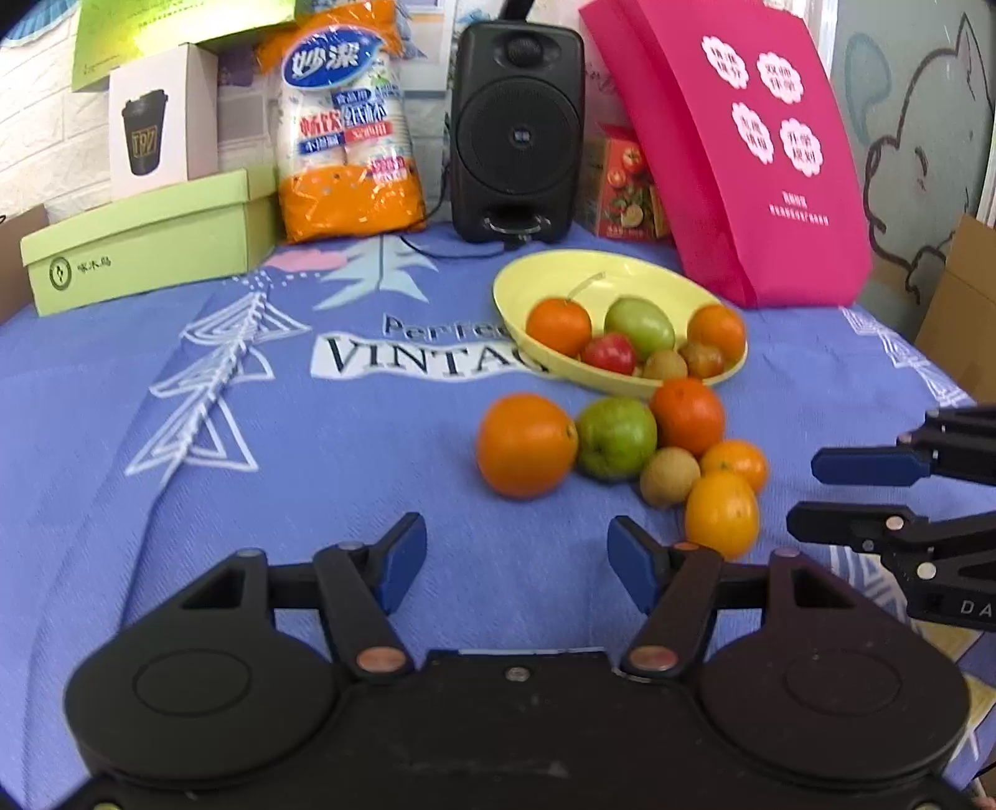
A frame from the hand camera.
If this photo were printed as a transparency, would the pink bag @ (724, 88) appear on the left or right when viewed face-down?
(A) left
(B) right
(A)
With y growing downward, would a filter keeping objects whose y is greater than the y of the green fruit @ (617, 428) keep the black speaker?
(A) no
(B) yes
(A)
Sliding the camera sideways to get the pink bag @ (724, 88) out of the shot quickest, which way should it move, right or left?
(A) left
(B) right
(A)
